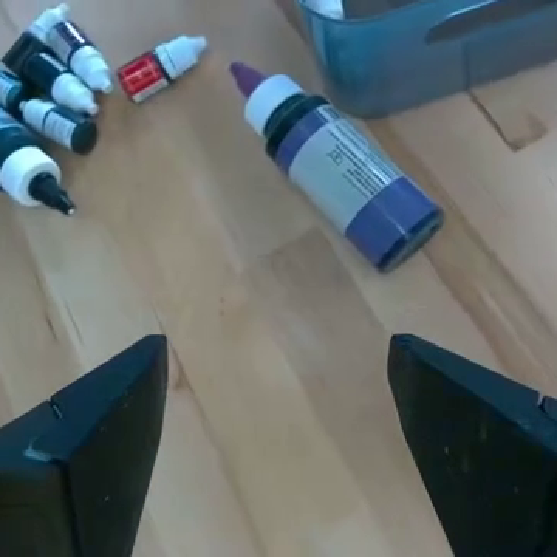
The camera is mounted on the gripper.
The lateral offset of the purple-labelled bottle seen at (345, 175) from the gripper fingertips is 3.0 centimeters to the right.
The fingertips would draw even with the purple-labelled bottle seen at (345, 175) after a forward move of 10.7 centimeters.
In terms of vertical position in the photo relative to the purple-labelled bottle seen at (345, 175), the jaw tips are further down.
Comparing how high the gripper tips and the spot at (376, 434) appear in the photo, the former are higher.
